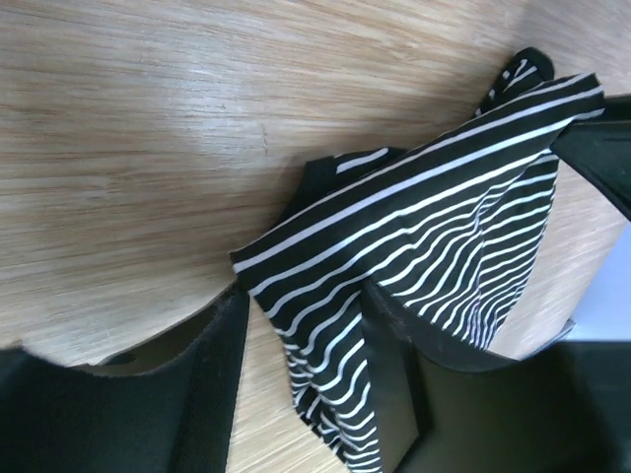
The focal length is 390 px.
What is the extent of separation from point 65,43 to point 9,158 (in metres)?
0.030

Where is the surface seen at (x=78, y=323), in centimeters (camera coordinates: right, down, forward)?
(-7.5, 2.7, 12.1)

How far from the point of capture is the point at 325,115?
14.1cm

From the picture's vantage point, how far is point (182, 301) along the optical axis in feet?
0.465

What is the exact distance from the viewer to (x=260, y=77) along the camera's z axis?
119 mm

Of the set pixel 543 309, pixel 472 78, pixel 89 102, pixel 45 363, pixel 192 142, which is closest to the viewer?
pixel 45 363

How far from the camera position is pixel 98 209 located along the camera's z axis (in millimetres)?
108

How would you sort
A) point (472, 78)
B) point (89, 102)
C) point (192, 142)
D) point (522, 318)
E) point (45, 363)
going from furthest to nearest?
1. point (522, 318)
2. point (472, 78)
3. point (192, 142)
4. point (89, 102)
5. point (45, 363)

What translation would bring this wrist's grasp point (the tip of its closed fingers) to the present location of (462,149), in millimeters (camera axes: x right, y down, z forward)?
(61, -53, 2)

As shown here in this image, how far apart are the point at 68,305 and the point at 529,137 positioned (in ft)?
0.594

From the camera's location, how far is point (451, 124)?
0.189m

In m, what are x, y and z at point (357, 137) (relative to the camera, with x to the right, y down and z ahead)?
(0.016, -0.041, 0.155)

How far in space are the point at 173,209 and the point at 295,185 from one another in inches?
1.83

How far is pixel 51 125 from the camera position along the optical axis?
3.64 inches

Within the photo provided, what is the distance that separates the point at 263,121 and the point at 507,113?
0.105 m

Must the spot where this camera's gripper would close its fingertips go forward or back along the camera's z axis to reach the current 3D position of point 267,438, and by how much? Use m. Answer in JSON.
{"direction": "forward", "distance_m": 0.078}

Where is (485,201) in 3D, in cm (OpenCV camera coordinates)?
(8.0, -1.8, 18.1)

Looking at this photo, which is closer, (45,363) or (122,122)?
(45,363)

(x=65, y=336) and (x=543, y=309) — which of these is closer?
(x=65, y=336)

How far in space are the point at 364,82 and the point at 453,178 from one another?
5.0 centimetres

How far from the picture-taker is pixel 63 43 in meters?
0.087

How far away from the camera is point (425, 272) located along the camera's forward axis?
0.167 m

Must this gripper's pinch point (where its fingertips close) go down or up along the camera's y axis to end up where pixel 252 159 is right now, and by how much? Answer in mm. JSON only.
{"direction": "up", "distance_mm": 45}

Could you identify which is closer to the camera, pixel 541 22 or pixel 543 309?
pixel 541 22

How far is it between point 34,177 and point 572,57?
27.6 centimetres

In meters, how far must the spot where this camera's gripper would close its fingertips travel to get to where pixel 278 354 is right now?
0.062

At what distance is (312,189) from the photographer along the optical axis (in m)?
0.142
